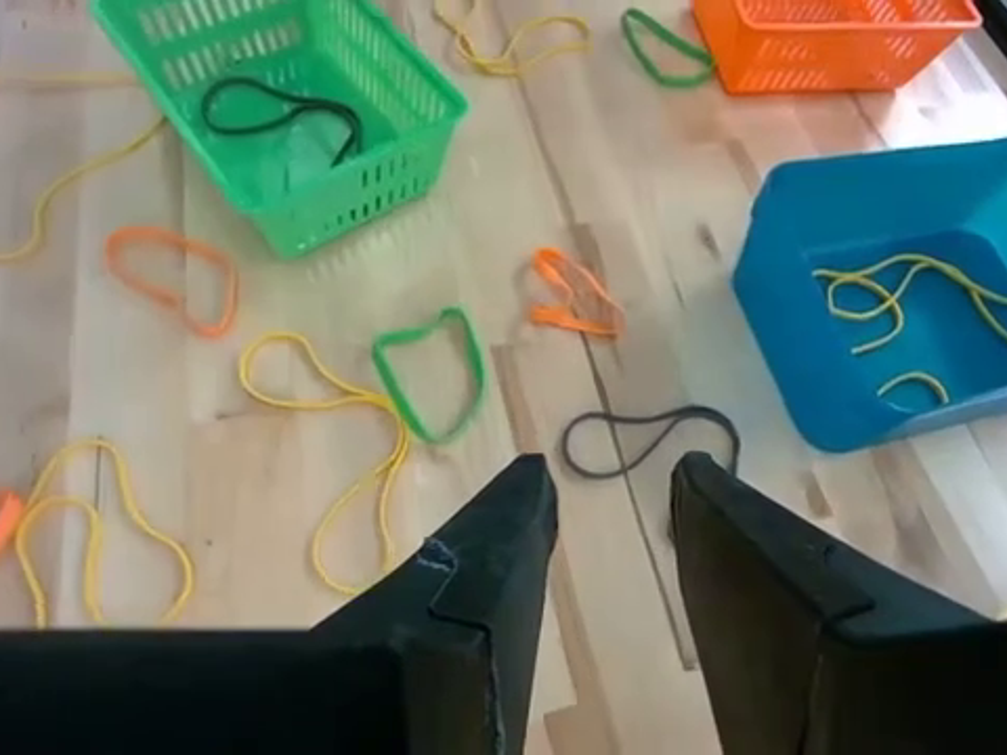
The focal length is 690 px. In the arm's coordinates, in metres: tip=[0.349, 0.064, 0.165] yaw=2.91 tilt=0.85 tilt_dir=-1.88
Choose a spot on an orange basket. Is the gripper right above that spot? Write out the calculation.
Orange basket: pixel (791, 45)
Going straight down, the gripper lands at: (545, 633)
Error right in the picture ~ 0.133 m
Error up in the picture ~ 0.306 m
Picture right, in the arm's axes = (cos(yaw), sin(yaw)) = (cos(2.91), sin(2.91)) = (-0.973, 0.230)
Picture up, in the arm's axes = (-sin(yaw), cos(yaw)) = (-0.230, -0.973)
Move = error right * picture right + error up * picture up = 0.133 * (-0.973, 0.230) + 0.306 * (-0.230, -0.973) = (-0.200, -0.267) m
Goal = tip + move = (0.349, 0.064) + (-0.200, -0.267) = (0.149, -0.203) m
Distance to move = sqrt((-0.200)**2 + (-0.267)**2) = 0.334 m
Lined up (within 0.02 m)? 0.334 >= 0.02, so no
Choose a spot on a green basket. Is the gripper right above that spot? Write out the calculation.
Green basket: pixel (324, 49)
Going straight down, the gripper lands at: (545, 633)
Error right in the picture ~ -0.129 m
Error up in the picture ~ 0.307 m
Picture right, in the arm's axes = (cos(yaw), sin(yaw)) = (cos(2.91), sin(2.91)) = (-0.973, 0.230)
Picture up, in the arm's axes = (-sin(yaw), cos(yaw)) = (-0.230, -0.973)
Move = error right * picture right + error up * picture up = -0.129 * (-0.973, 0.230) + 0.307 * (-0.230, -0.973) = (0.055, -0.328) m
Goal = tip + move = (0.349, 0.064) + (0.055, -0.328) = (0.404, -0.264) m
Distance to move = sqrt(0.055**2 + (-0.328)**2) = 0.333 m
Lined up (within 0.02 m)? 0.333 >= 0.02, so no
